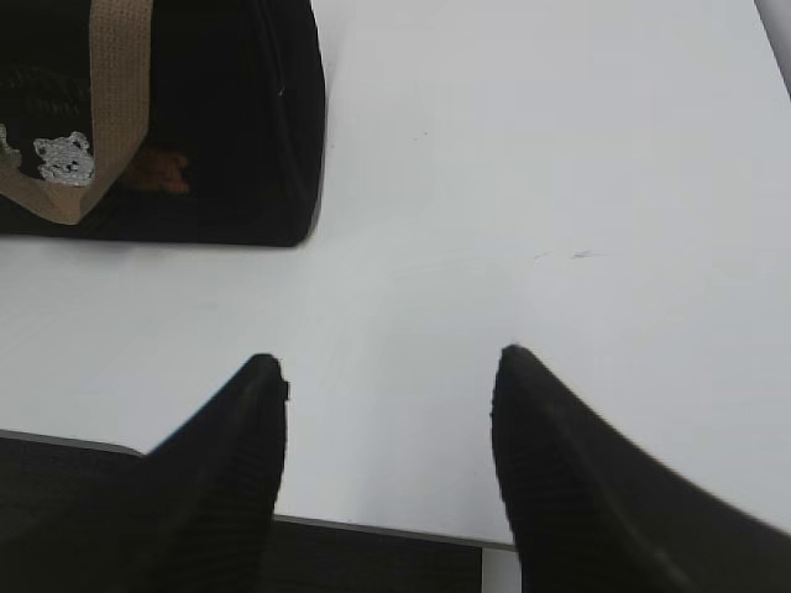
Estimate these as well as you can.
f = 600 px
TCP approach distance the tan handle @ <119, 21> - 7.6 in
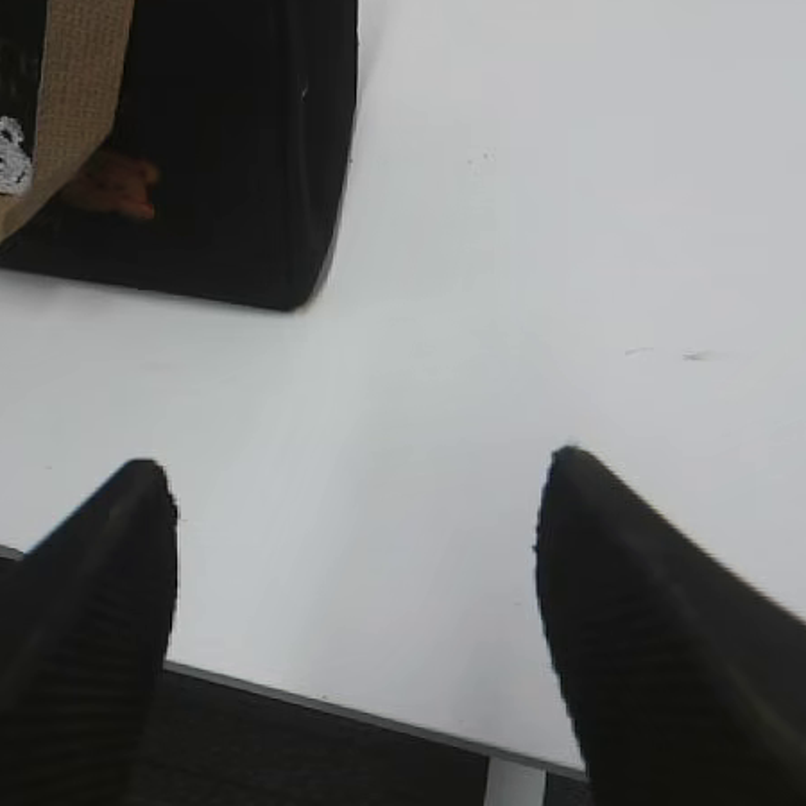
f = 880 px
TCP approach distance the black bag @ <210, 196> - 9.4 in
